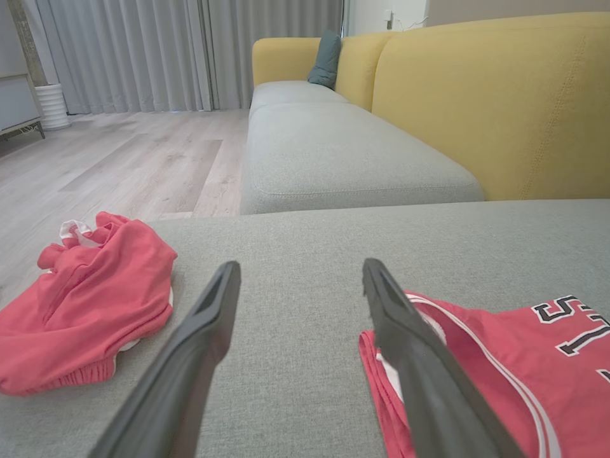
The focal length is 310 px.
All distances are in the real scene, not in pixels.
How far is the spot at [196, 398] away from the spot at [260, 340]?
21.1 cm
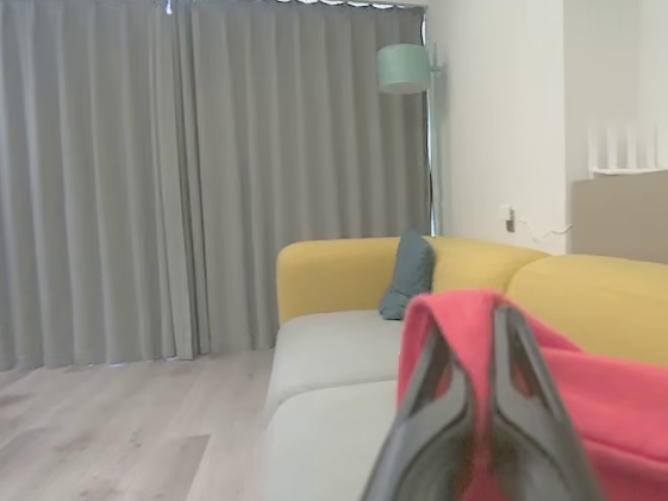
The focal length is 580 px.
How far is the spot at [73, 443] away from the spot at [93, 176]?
175.1 cm
